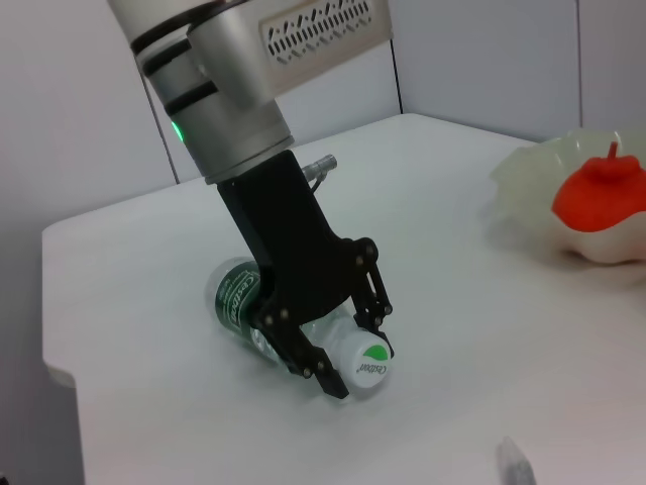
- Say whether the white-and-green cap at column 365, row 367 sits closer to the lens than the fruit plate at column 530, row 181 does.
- Yes.
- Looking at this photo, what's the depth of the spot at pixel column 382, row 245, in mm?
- About 607 mm.
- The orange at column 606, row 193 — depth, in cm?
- The depth is 47.9 cm.
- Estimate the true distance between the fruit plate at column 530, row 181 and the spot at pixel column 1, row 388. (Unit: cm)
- About 83.3 cm, straight-line.
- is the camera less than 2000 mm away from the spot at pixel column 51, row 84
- Yes.
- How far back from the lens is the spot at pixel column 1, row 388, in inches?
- About 37.3 in.
